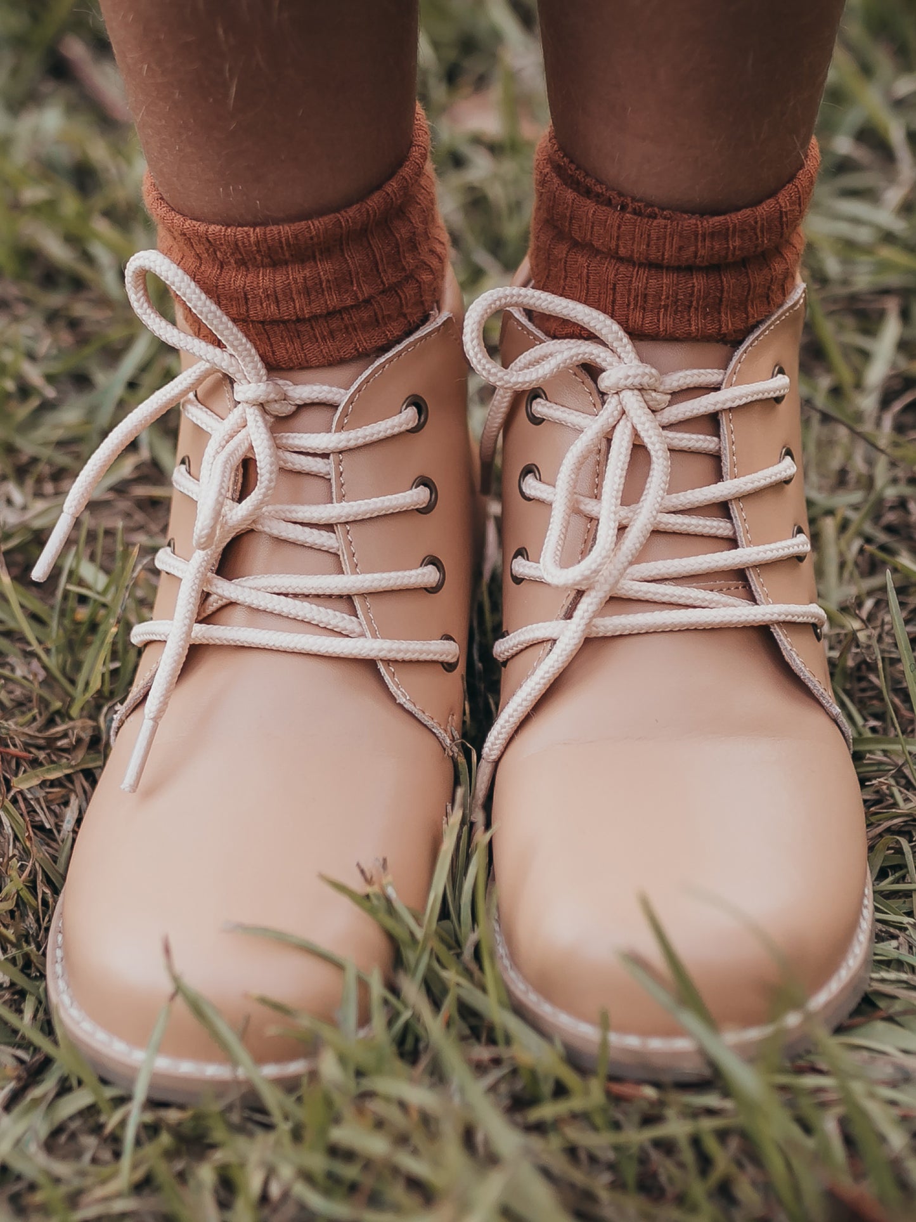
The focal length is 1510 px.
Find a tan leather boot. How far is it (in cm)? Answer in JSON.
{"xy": [275, 692], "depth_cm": 32.6}
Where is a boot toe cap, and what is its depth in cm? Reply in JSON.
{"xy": [695, 871], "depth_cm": 29.8}
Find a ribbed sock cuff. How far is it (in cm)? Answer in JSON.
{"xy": [322, 267], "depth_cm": 31.9}
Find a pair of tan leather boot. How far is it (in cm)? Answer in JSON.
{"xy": [373, 692], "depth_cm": 33.2}
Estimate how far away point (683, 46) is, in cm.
29.7
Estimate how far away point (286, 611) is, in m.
0.330
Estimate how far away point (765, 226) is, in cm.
32.0
